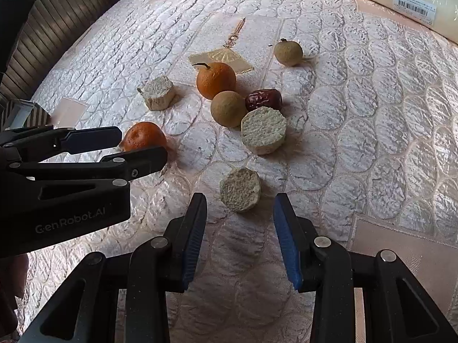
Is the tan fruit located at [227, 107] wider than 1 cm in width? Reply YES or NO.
YES

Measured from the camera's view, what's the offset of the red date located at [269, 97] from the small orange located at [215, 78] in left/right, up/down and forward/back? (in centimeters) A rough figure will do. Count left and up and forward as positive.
-4, -2, -1

